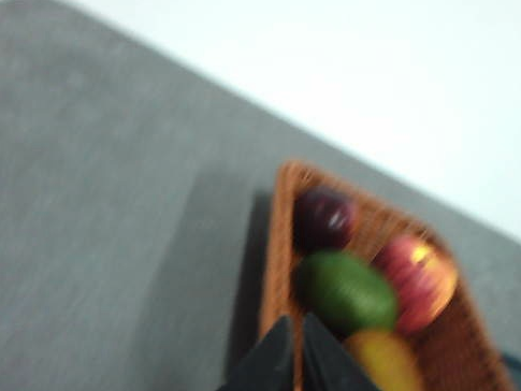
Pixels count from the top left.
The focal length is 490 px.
Question: Would the green fruit at (349, 290) need to move right or left in this photo to end up aligned with the gripper?
Answer: left

Question: For the dark maroon fruit at (321, 219) and the yellow-orange fruit at (388, 367), which is closer to the gripper's fingertips?
Answer: the yellow-orange fruit

Question: Hey, how would you shift the red-yellow apple at (419, 278) so it ends up where the yellow-orange fruit at (388, 367) is? Use the camera's left/right, up/down and forward/back. [cm]
Answer: left: 4.1 centimeters, down: 4.3 centimeters, back: 8.7 centimeters

